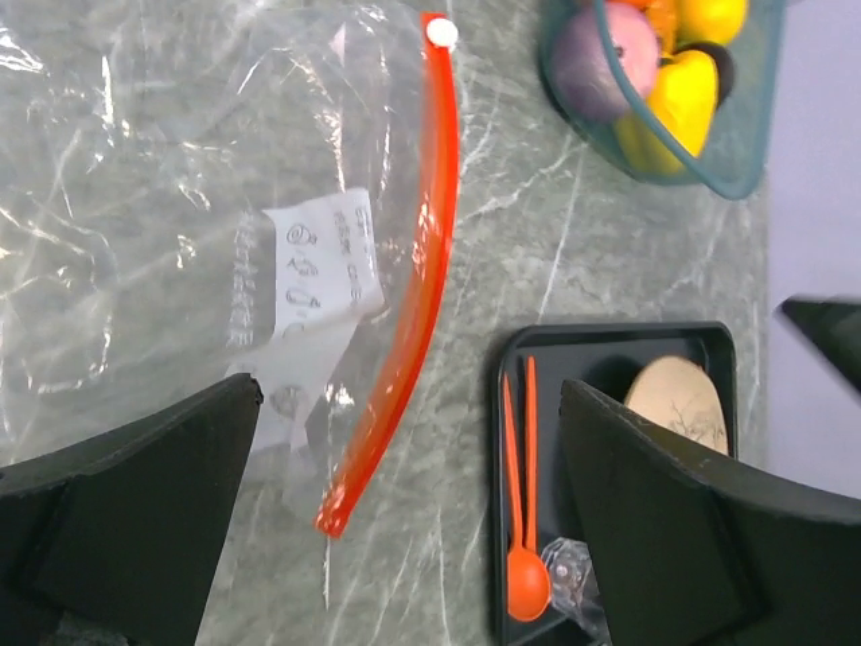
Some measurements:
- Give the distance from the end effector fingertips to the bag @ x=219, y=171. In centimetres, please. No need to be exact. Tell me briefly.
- The straight-line distance between the gripper tips and the bag @ x=219, y=171 is 17 centimetres.
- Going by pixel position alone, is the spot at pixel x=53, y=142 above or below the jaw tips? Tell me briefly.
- The spot at pixel x=53, y=142 appears above the jaw tips in the picture.
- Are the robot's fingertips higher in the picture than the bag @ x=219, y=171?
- No.
